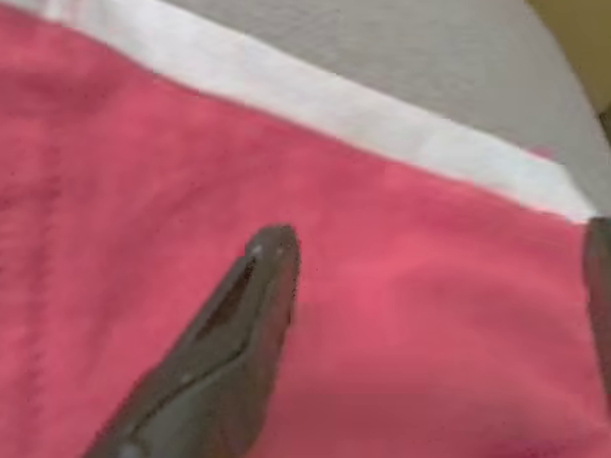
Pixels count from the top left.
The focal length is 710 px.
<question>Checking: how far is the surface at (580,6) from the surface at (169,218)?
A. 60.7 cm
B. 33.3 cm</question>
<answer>B. 33.3 cm</answer>
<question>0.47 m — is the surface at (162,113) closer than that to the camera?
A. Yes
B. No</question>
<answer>A. Yes</answer>
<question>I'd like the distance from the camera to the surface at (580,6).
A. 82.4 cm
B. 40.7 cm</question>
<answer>B. 40.7 cm</answer>
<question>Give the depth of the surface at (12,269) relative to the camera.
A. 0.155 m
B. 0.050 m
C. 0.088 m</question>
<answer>A. 0.155 m</answer>
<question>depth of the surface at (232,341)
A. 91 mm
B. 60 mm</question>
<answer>A. 91 mm</answer>
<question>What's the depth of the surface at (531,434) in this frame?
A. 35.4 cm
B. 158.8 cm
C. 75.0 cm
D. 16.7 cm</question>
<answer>D. 16.7 cm</answer>
